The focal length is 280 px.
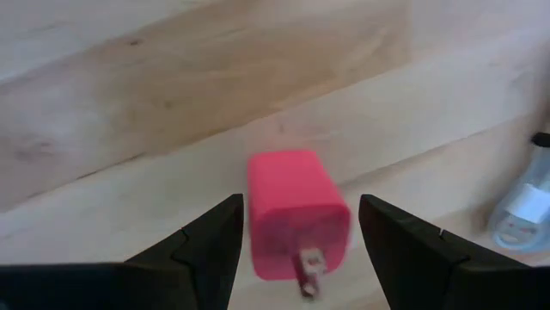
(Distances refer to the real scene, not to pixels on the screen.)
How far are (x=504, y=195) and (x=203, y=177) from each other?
0.526ft

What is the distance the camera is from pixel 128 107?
0.101 meters

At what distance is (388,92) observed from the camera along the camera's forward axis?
0.114 m

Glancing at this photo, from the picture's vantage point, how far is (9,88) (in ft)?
0.300

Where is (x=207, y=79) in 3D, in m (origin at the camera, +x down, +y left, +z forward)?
(-0.028, 0.025, 0.100)

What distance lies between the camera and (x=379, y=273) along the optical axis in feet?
0.297

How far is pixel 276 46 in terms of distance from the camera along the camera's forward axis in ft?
0.324

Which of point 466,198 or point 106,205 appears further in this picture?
point 466,198

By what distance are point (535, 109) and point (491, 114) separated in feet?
0.075

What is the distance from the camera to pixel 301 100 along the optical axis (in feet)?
0.360

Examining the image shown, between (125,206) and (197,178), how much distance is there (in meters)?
0.034

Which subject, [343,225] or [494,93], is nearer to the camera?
[343,225]

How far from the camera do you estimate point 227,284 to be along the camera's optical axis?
0.275ft

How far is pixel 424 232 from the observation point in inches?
2.86

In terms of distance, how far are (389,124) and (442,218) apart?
0.245ft

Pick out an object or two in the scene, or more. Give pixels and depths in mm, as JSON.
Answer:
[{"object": "small pink charger block", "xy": [296, 211], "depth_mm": 86}]

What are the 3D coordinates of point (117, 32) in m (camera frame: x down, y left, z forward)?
(-0.040, 0.052, 0.089)
